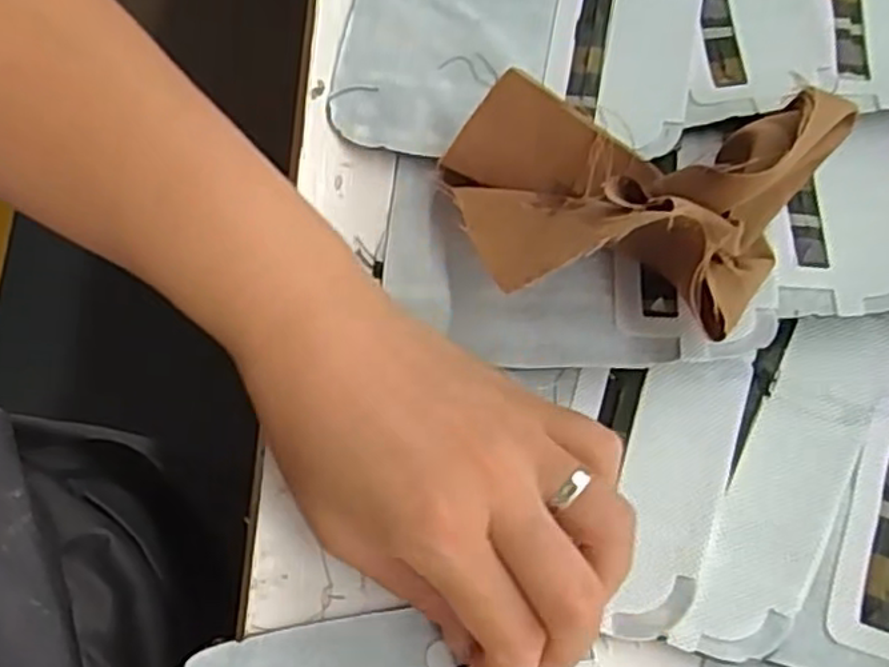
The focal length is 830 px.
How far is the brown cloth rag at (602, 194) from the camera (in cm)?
26.5
